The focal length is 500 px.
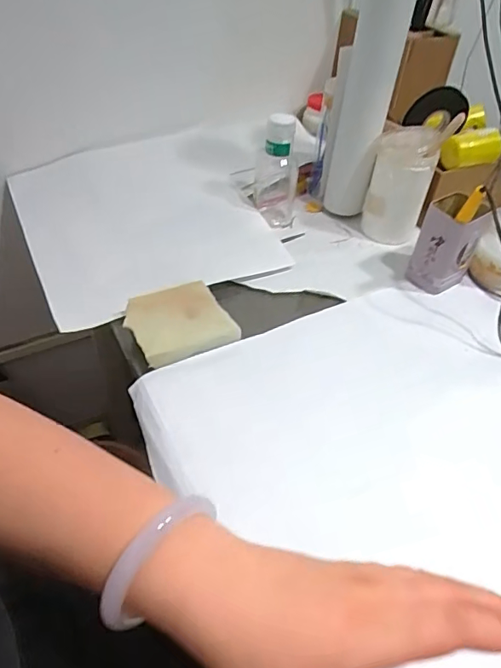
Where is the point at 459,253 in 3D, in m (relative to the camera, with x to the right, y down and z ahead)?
(0.277, -0.107, 0.660)

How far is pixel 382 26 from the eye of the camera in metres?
0.592

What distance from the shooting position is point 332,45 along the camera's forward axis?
0.909 metres

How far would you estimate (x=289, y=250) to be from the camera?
765 millimetres

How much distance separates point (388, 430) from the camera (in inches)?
22.49

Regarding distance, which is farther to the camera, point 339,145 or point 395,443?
point 339,145

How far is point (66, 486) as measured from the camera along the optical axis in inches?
11.89

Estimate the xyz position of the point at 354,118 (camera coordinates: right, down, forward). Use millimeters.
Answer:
(147, -304, 703)

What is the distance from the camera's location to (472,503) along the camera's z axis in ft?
1.648

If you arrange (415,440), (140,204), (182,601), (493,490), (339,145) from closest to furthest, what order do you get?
(182,601)
(493,490)
(415,440)
(339,145)
(140,204)

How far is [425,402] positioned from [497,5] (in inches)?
28.72

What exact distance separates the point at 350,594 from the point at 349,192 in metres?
0.657

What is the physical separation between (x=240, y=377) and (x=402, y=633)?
37.9 cm

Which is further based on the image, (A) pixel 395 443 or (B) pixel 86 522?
(A) pixel 395 443

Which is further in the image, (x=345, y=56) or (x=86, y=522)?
(x=345, y=56)

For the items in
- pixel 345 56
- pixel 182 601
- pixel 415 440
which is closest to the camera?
pixel 182 601

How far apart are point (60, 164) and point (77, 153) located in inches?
1.38

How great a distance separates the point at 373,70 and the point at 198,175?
32.9cm

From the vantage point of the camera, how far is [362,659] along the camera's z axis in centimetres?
23.2

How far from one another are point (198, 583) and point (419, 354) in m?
0.429

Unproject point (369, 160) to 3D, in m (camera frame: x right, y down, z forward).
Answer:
(0.176, -0.257, 0.737)

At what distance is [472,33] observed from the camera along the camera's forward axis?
2.893 feet

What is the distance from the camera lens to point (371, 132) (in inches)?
28.13
